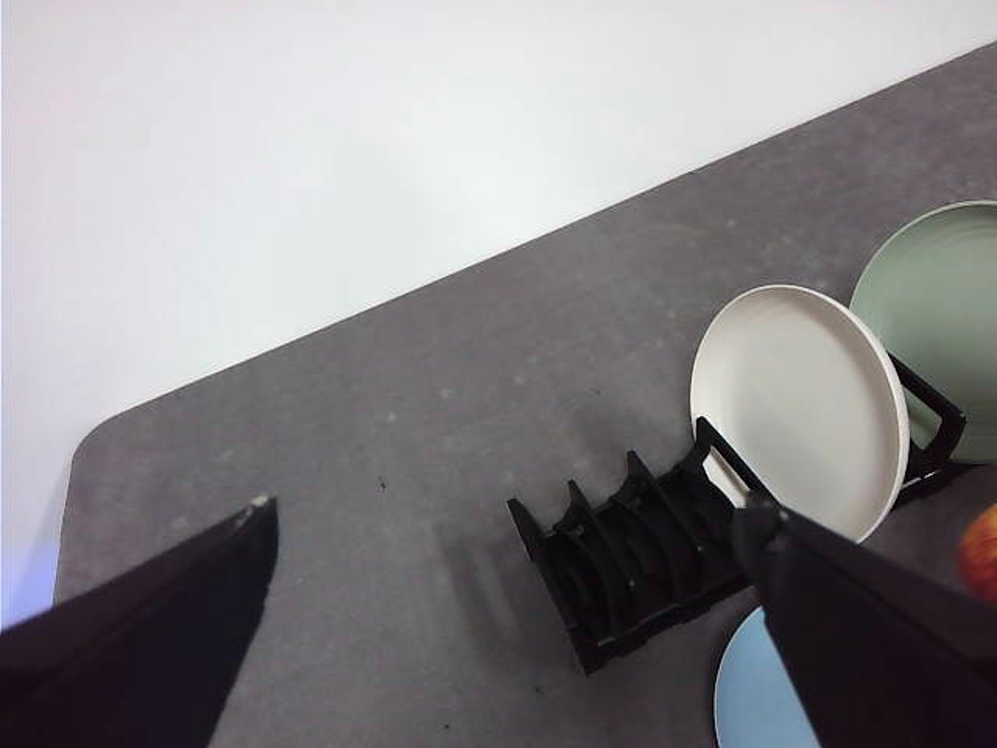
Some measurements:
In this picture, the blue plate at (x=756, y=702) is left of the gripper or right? Right
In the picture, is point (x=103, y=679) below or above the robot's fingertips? Below
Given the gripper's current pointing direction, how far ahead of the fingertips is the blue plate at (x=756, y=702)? Approx. 26.7 cm
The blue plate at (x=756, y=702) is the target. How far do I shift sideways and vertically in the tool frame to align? 17.0 cm right and 31.2 cm down
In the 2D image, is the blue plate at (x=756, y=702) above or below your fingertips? Below
